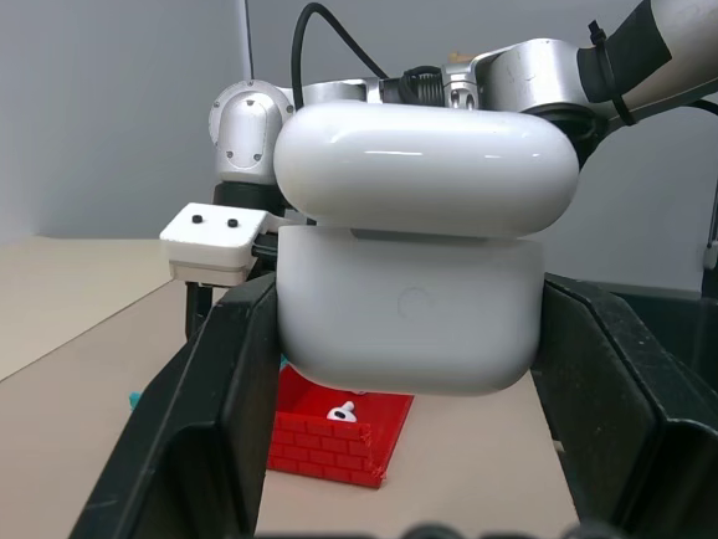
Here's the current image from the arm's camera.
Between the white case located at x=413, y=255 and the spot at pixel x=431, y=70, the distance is 26 centimetres.
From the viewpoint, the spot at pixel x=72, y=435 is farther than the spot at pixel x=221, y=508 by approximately 23 centimetres.
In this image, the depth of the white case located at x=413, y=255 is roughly 9 centimetres.
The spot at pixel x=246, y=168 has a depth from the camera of 30 centimetres.
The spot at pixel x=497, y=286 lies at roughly 9 centimetres from the camera.
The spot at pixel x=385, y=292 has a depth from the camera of 9 centimetres.
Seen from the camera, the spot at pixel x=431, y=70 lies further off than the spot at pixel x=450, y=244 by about 23 centimetres.
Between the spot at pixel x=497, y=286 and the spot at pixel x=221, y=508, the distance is 6 centimetres.
